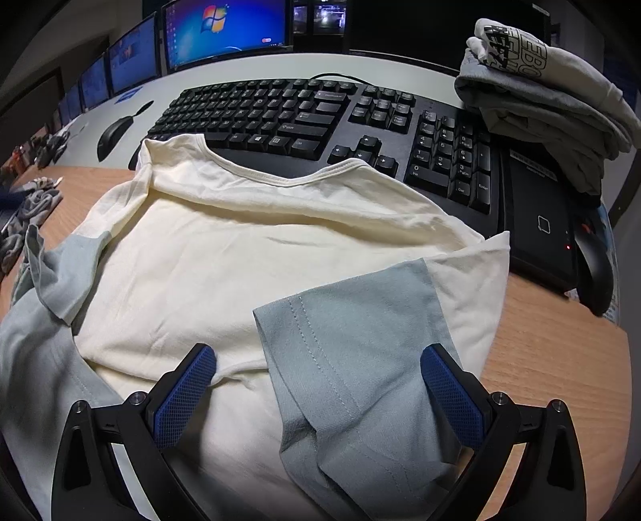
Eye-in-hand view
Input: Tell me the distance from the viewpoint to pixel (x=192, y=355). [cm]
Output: 10.5 centimetres
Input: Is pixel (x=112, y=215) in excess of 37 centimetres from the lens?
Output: No
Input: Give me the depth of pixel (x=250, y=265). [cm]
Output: 15.0 centimetres
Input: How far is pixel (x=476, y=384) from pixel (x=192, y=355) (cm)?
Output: 12.4 centimetres
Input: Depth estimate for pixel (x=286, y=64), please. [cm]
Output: 31.6 centimetres
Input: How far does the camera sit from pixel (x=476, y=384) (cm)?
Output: 7.4 centimetres
